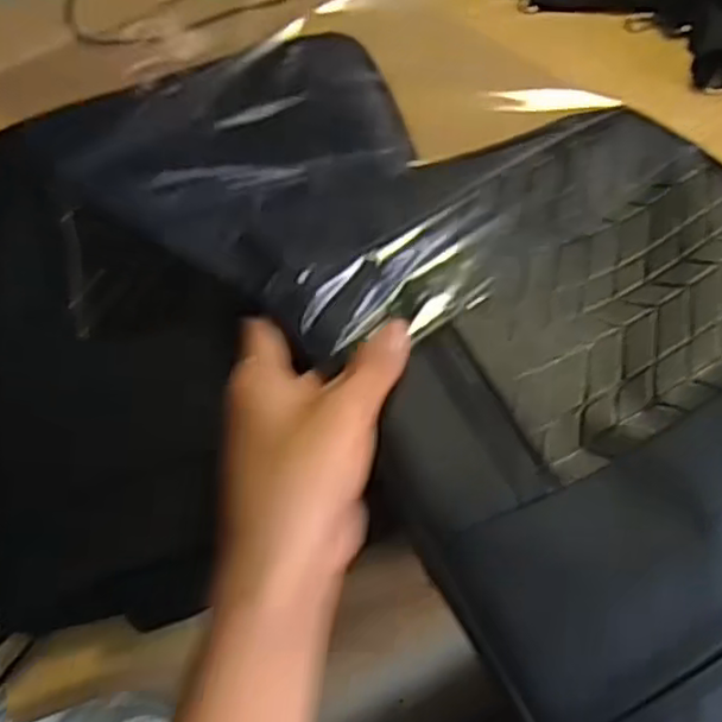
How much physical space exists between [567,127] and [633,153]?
0.057m

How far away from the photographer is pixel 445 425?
0.353m

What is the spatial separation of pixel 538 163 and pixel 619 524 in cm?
24.8

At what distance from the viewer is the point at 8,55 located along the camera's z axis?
2.192 feet

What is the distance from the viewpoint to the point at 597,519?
0.320 meters

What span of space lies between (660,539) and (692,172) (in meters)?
0.234

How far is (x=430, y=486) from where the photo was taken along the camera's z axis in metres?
0.336

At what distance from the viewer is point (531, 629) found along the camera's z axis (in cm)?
30.7

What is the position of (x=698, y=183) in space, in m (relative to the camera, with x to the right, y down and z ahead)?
(0.198, -0.102, 0.429)

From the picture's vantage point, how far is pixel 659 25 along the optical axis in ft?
1.849

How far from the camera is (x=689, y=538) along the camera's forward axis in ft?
1.011

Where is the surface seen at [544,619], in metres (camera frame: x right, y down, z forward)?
(0.078, 0.107, 0.307)

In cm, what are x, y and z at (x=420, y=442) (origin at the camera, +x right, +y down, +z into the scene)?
(3.1, 3.7, 34.7)

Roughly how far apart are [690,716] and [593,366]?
0.167m

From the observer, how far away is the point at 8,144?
56.9 centimetres

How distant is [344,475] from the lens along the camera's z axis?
320 millimetres

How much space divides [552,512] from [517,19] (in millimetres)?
418
